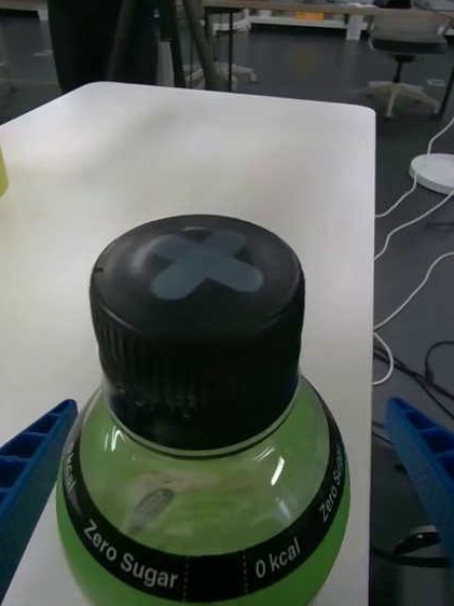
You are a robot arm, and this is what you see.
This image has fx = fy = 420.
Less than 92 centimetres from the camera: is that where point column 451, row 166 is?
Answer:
No.
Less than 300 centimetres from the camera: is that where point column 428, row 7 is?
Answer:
Yes.
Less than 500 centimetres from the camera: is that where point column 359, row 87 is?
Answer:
Yes.
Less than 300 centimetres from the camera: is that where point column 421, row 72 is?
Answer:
No.
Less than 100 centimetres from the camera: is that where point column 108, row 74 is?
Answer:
No.
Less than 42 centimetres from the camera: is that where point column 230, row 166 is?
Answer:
No.
